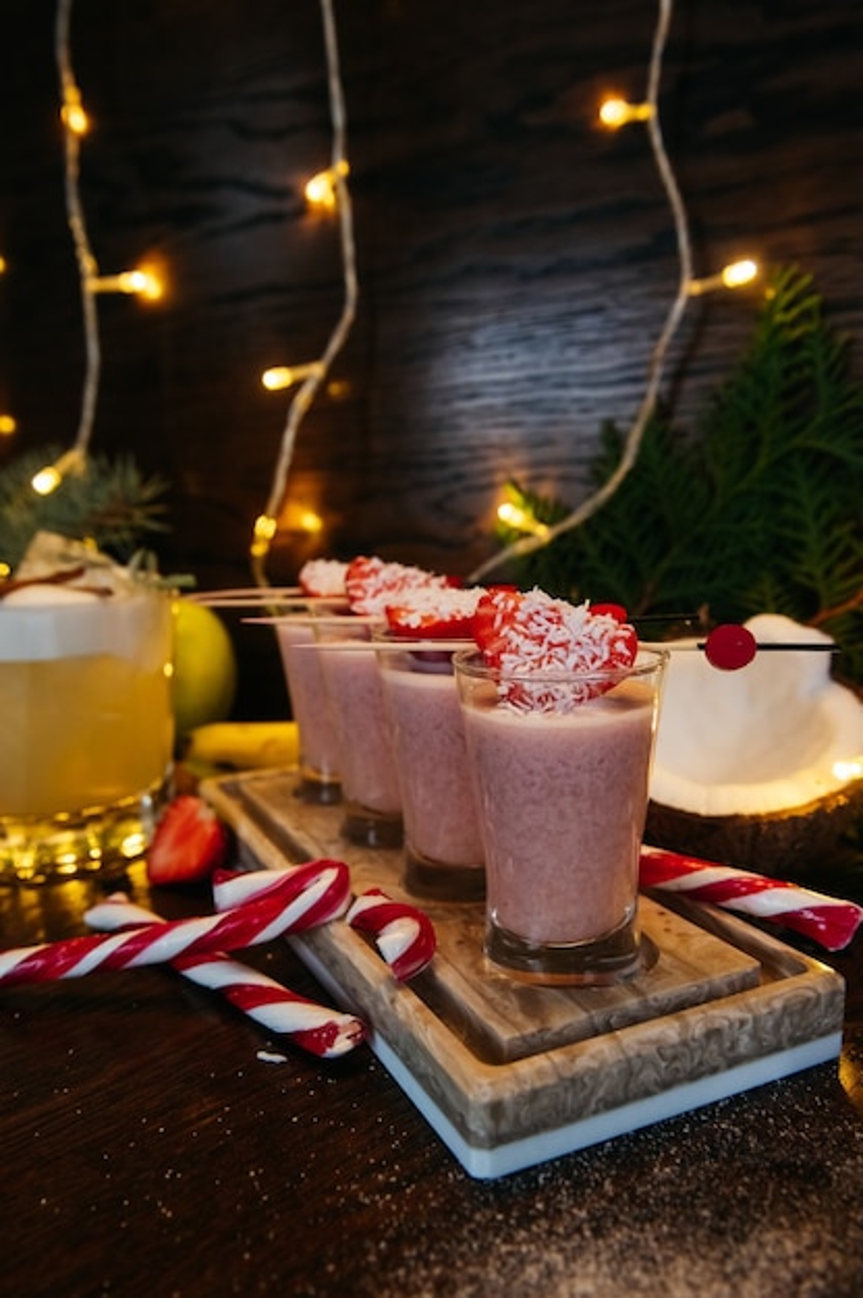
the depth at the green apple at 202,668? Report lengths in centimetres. about 66.6 centimeters
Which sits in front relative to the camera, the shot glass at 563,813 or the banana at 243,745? the shot glass
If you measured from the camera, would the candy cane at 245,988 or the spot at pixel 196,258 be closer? the candy cane at 245,988
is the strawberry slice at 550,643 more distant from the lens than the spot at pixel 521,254 no
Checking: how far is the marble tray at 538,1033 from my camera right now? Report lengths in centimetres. about 34.2 centimeters
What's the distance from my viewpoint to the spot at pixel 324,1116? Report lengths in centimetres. about 34.9 centimeters
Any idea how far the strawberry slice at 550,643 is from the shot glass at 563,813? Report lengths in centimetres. about 4.1 centimeters
